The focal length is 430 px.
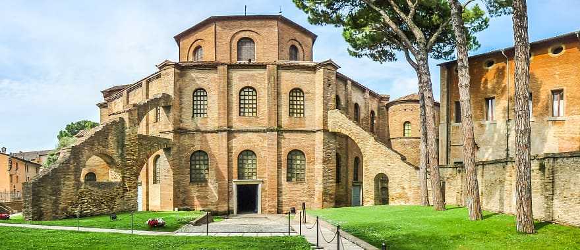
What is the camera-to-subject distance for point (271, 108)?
1033 inches

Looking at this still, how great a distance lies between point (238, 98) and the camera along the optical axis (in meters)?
26.5

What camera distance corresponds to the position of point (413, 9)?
21.2m

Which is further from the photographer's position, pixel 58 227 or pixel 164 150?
pixel 164 150

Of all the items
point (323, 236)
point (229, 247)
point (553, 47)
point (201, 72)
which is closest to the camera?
point (229, 247)

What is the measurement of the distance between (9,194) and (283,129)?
3772 centimetres

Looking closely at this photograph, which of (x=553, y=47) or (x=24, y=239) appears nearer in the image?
(x=24, y=239)

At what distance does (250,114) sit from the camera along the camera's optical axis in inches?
1049

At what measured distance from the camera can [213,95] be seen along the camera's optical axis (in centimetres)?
2650

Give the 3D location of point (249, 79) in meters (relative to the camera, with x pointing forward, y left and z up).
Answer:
(26.67, 2.49, 2.78)

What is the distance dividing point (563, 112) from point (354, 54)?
37.0 feet

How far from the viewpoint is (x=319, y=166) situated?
26125mm

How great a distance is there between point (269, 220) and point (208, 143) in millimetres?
6507

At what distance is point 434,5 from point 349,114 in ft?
33.4

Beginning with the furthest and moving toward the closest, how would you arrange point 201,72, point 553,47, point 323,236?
1. point 201,72
2. point 553,47
3. point 323,236

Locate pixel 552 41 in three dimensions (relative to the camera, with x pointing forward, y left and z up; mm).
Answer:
(22297, -13500, 4319)

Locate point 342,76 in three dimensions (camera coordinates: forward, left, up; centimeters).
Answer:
(2900, -350, 324)

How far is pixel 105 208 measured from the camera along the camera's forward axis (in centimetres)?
2180

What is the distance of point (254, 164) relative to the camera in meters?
26.4

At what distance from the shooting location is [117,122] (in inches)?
891

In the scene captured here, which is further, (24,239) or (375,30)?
(375,30)

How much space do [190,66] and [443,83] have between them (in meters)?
15.7

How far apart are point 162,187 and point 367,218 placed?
13.2 metres
